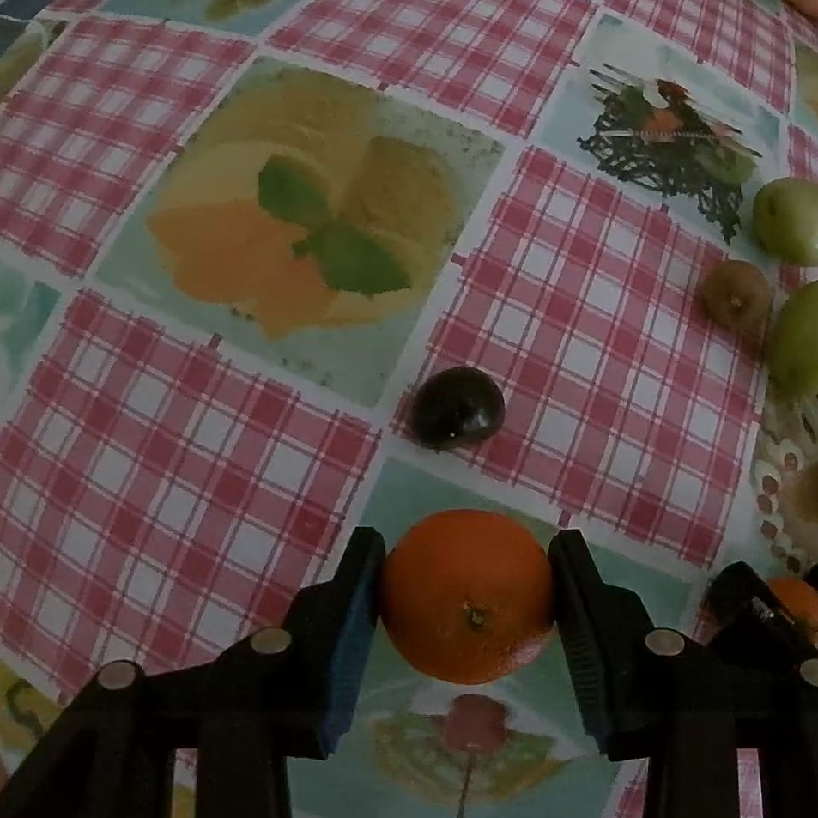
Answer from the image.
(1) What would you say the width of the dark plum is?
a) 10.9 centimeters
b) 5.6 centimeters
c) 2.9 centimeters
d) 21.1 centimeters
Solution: c) 2.9 centimeters
